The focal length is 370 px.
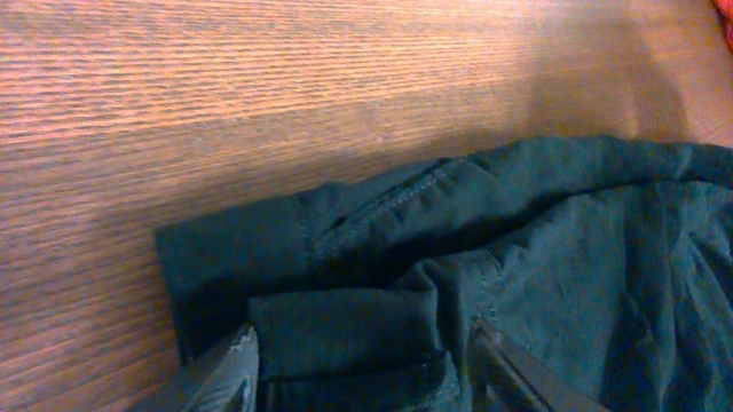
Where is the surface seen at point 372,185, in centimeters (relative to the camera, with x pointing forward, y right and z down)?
(13.2, 0.2, -0.8)

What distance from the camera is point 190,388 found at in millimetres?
62

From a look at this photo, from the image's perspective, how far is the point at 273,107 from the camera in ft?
0.479

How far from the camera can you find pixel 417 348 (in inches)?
4.26

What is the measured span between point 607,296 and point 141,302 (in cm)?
19.3

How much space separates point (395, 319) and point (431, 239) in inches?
1.60

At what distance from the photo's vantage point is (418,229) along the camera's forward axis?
0.135m

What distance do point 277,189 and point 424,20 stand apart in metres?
0.136

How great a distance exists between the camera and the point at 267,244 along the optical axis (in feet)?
0.358

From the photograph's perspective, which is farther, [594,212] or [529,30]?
[529,30]

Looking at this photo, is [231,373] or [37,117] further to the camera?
[37,117]

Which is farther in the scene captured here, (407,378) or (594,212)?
(594,212)

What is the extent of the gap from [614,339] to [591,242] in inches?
1.84

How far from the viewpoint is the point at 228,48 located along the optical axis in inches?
5.62

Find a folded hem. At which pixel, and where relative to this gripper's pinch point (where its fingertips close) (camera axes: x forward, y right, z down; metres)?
(343, 321), offset (0.008, -0.006, -0.002)

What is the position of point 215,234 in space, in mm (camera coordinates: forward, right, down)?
(104, -43, 8)

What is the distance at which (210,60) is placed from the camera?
0.138m

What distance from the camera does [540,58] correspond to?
0.852 ft
